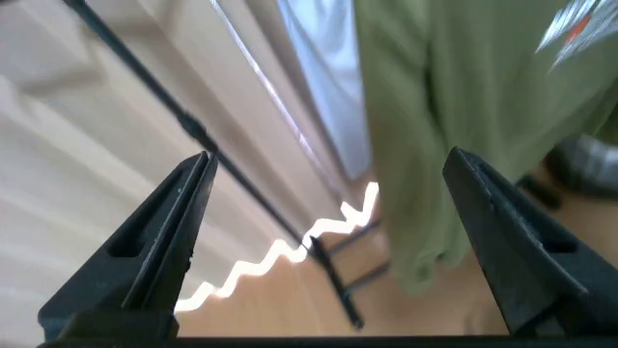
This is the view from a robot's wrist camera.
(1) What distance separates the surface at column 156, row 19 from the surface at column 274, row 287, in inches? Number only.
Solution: 39.6
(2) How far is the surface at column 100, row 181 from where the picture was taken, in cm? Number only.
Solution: 86.9
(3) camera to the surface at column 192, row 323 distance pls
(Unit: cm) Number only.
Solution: 134.1
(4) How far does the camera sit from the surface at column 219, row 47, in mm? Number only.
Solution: 702
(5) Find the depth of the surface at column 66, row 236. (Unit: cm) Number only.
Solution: 90.1
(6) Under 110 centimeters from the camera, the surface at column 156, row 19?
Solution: Yep.
